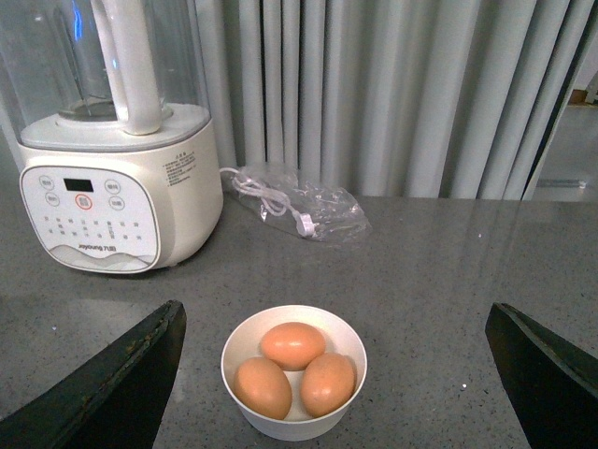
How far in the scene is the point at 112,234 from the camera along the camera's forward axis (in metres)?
0.40

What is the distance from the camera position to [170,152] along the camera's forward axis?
0.39m

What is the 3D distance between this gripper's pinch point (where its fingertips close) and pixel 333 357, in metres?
0.22

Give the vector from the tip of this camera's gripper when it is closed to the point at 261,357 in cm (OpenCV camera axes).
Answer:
(-4.0, 8.5, 21.0)

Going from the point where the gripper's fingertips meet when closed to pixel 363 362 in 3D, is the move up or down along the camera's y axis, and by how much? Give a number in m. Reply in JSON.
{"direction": "down", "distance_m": 0.084}

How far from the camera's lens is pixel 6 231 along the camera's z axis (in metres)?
0.55

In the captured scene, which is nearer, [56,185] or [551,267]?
[56,185]

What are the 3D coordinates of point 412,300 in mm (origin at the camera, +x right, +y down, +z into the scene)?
(131, 83, 430)

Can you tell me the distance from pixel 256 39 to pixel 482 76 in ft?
1.16

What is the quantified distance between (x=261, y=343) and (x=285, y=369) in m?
0.03

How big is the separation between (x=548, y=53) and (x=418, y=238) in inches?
12.81

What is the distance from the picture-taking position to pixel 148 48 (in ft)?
1.13

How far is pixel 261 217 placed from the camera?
587 millimetres

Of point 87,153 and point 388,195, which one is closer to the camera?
point 87,153

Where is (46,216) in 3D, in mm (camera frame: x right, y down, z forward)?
(-276, -14, 402)

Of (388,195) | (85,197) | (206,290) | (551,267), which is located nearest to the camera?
(85,197)

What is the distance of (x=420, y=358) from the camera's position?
1.174ft

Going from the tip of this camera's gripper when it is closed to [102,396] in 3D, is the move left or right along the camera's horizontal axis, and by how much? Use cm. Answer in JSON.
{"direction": "left", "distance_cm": 4.3}

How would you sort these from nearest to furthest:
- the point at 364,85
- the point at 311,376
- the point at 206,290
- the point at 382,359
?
the point at 311,376 < the point at 382,359 < the point at 206,290 < the point at 364,85

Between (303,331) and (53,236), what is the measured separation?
302 mm

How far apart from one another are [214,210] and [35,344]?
24.6 cm

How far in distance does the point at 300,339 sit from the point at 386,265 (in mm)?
208

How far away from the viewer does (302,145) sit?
0.64 meters

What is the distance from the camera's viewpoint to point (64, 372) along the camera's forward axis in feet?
1.11

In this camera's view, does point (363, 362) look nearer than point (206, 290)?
Yes

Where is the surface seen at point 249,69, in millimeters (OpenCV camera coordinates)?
(-76, -245, 569)

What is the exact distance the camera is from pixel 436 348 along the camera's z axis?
37.0 centimetres
